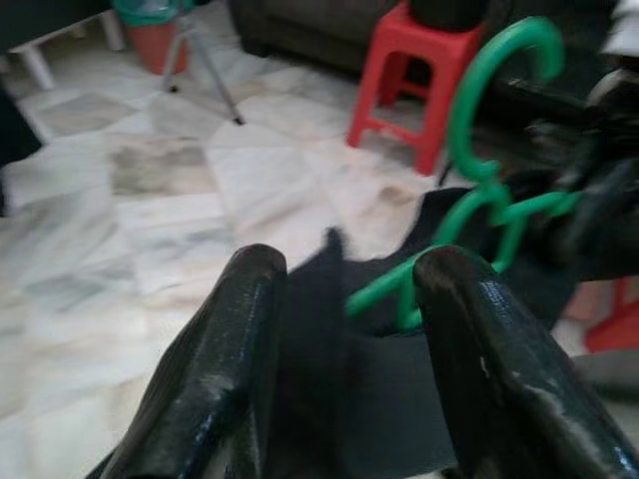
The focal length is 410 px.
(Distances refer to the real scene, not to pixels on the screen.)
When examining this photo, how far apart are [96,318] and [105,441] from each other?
0.280 meters

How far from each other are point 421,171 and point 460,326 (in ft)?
4.460

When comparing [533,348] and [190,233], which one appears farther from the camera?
[190,233]

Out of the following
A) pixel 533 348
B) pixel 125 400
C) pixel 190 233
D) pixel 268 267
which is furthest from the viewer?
pixel 190 233

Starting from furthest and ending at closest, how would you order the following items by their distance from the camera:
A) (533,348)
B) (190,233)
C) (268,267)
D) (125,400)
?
1. (190,233)
2. (125,400)
3. (268,267)
4. (533,348)

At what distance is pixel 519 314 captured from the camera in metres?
0.066

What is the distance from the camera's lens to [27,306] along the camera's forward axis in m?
0.968

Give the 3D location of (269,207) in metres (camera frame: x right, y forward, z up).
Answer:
(-0.161, 1.218, 0.095)

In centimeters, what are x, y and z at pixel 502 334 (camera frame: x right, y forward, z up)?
(2.8, 6.2, -1.5)

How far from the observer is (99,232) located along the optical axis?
1120 mm

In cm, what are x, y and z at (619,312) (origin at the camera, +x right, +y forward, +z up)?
(70.2, 94.0, -17.6)

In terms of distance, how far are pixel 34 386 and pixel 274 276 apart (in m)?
1.058

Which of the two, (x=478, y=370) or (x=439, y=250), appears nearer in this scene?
(x=478, y=370)

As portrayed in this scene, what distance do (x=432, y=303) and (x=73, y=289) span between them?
44.39 inches

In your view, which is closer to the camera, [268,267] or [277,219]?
[268,267]

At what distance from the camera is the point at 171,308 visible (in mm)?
990

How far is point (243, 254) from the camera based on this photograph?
8.6 centimetres

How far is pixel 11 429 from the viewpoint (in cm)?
83.5

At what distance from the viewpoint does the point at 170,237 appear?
112.3 centimetres

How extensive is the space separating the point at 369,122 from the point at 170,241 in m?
0.754

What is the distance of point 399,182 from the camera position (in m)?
1.336

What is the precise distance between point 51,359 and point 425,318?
1.061 metres

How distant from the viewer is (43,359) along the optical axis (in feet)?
2.957
